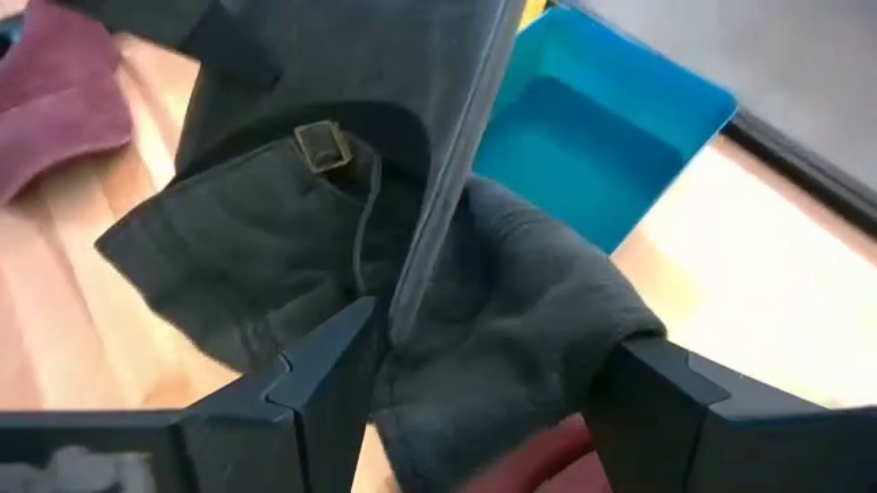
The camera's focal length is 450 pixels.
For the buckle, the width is 0.018 metres.
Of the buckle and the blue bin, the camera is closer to the buckle.
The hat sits 0.392 metres from the camera.
